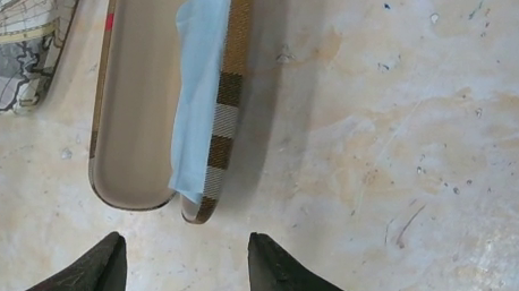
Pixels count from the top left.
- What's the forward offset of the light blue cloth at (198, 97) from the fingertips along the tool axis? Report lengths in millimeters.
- 116 mm
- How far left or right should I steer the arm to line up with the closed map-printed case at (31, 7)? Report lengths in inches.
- Left: 4.3 in
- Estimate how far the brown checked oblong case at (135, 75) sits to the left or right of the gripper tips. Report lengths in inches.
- Left: 1.4 in
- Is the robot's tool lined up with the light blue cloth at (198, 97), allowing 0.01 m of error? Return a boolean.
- False
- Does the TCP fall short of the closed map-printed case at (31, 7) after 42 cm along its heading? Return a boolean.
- False
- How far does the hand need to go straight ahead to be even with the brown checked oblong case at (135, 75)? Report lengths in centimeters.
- 14.7 cm
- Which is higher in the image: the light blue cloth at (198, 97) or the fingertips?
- The light blue cloth at (198, 97)
